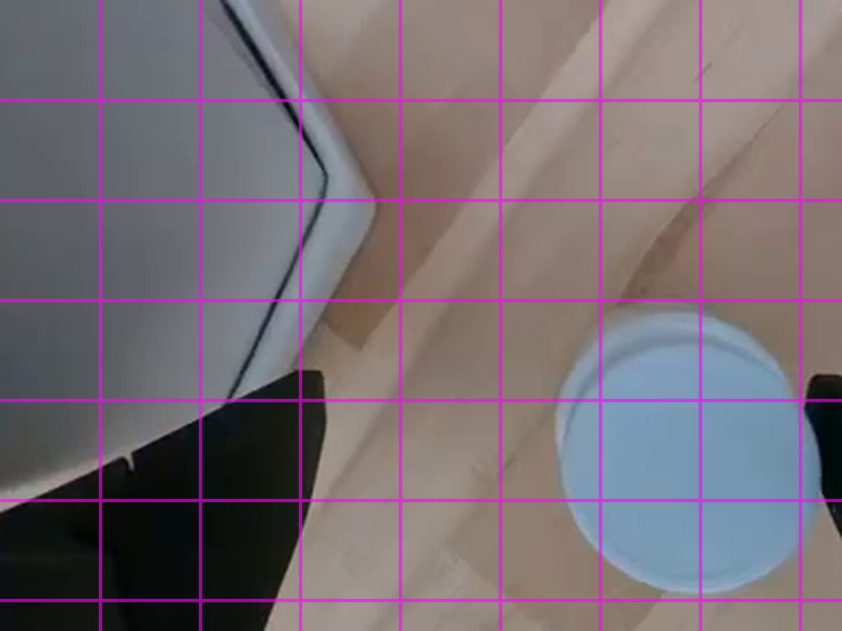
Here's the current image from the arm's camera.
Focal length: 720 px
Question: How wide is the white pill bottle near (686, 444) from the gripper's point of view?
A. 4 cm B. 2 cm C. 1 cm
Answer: A

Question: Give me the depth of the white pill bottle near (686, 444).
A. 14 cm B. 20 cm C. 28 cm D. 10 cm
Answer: D

